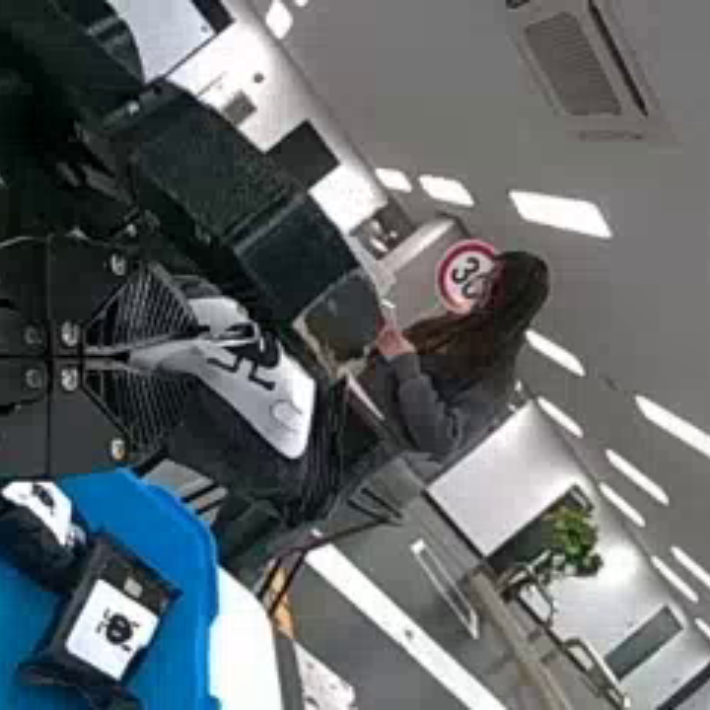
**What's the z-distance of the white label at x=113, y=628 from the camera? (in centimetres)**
45.0 cm.

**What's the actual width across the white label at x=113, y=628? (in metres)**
0.049 m.

